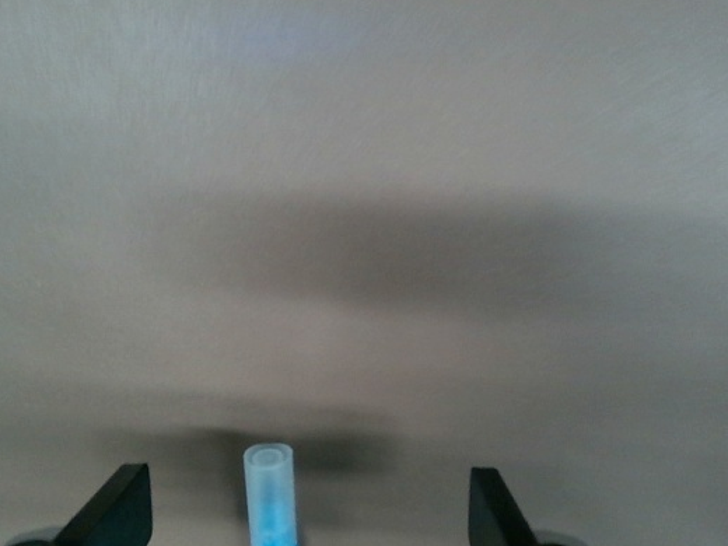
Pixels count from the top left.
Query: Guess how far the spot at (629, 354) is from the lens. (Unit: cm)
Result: Somewhere near 17.4 centimetres.
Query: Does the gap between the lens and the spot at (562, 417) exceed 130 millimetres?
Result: Yes
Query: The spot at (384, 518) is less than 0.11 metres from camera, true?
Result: No
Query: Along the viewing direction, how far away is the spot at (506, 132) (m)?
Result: 0.156 metres, roughly.
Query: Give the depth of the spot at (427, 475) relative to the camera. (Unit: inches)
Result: Close to 7.1 inches.
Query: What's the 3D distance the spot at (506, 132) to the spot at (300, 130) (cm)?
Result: My estimate is 5.8 centimetres.
